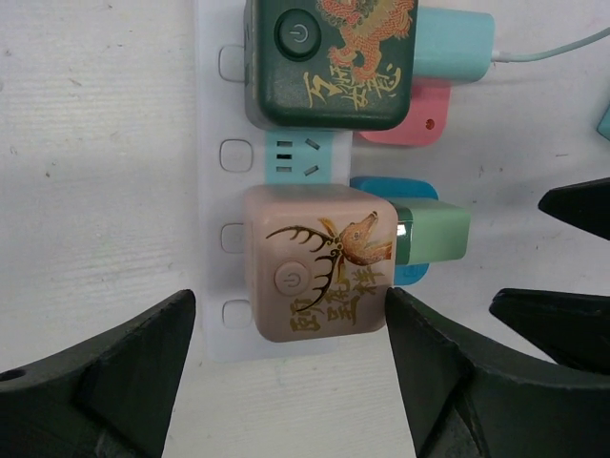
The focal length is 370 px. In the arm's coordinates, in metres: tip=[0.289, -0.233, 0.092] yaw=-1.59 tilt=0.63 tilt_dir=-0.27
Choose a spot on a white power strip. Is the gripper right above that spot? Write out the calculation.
White power strip: pixel (230, 143)
Where the gripper would land: (290, 293)
Offset right in the image ≈ -0.022 m
Offset up in the image ≈ 0.058 m
Image right, in the arm's axes = (cos(yaw), sin(yaw)) = (cos(-1.59), sin(-1.59)) = (-0.019, -1.000)
Image up, in the arm's axes = (-sin(yaw), cos(yaw)) = (1.000, -0.019)
Move = offset right × image right + offset up × image up = -0.022 × (-0.019, -1.000) + 0.058 × (1.000, -0.019) = (0.058, 0.021) m
Target = tip + move = (0.289, -0.233) + (0.058, 0.021) = (0.347, -0.212) m
Distance to move = √(0.058² + 0.021²) = 0.062 m
Lined up (within 0.02 m)? 0.062 ≥ 0.02, so no
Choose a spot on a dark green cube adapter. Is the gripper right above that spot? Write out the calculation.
Dark green cube adapter: pixel (329, 62)
Where the gripper would land: (290, 293)
Offset right in the image ≈ 0.011 m
Offset up in the image ≈ 0.084 m
Image right, in the arm's axes = (cos(yaw), sin(yaw)) = (cos(-1.59), sin(-1.59)) = (-0.019, -1.000)
Image up, in the arm's axes = (-sin(yaw), cos(yaw)) = (1.000, -0.019)
Move = offset right × image right + offset up × image up = 0.011 × (-0.019, -1.000) + 0.084 × (1.000, -0.019) = (0.084, -0.013) m
Target = tip + move = (0.289, -0.233) + (0.084, -0.013) = (0.373, -0.246) m
Distance to move = √(0.084² + (-0.013)²) = 0.085 m
Lined up (within 0.02 m)? 0.085 ≥ 0.02, so no
